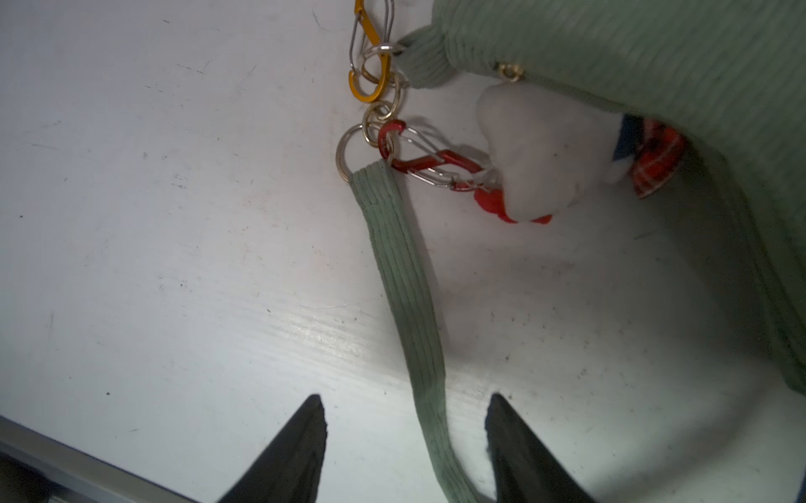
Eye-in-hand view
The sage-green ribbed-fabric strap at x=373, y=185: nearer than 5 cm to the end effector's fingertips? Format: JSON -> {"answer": false}
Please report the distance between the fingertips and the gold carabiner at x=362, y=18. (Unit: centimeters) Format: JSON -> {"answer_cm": 15.7}
